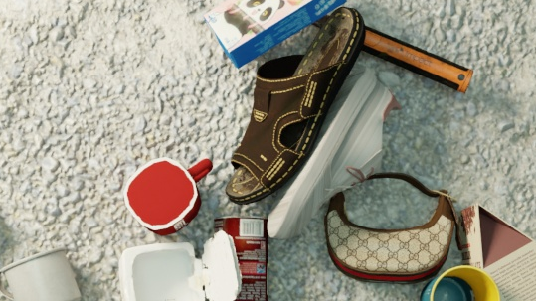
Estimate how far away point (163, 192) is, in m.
1.088
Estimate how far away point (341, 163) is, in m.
1.056
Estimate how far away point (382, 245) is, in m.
1.096
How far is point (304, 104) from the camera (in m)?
1.052
